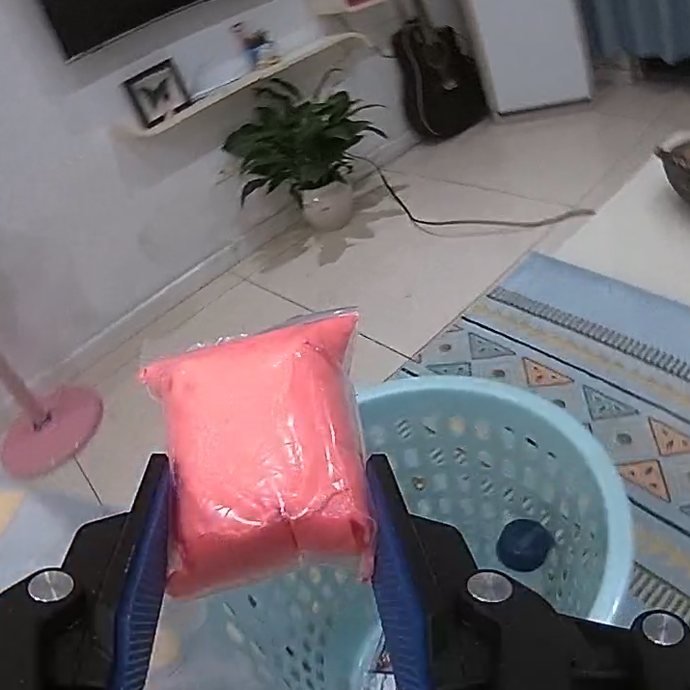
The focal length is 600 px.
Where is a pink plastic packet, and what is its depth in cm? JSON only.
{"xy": [264, 447], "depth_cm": 11.2}
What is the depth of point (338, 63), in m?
2.107
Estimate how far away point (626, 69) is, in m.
2.195
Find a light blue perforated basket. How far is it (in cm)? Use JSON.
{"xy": [479, 455], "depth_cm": 41.8}
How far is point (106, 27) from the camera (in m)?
1.575
